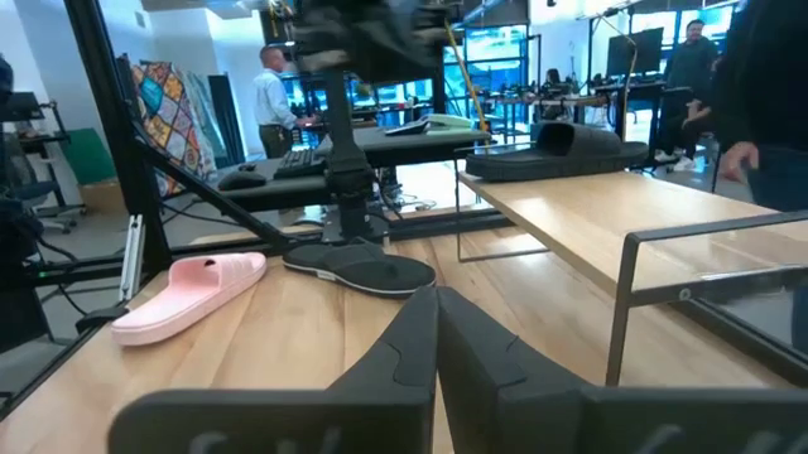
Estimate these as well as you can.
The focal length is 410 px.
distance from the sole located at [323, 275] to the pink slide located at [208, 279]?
Roughly 16.4 centimeters

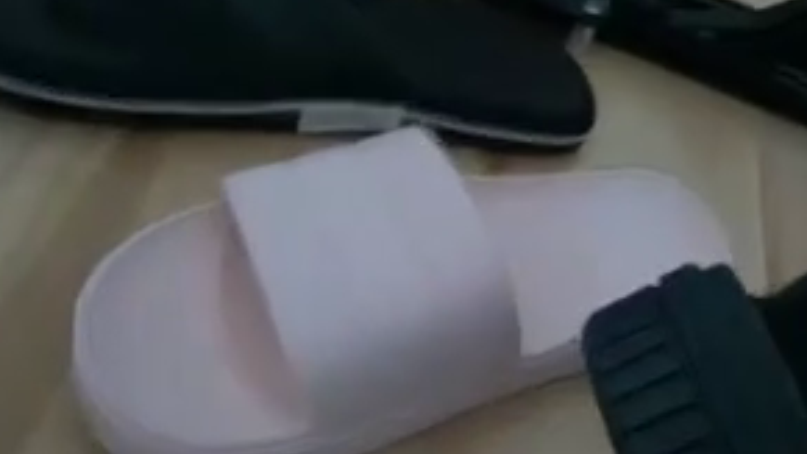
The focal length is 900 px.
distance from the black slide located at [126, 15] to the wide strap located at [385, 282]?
Roughly 16.2 centimeters

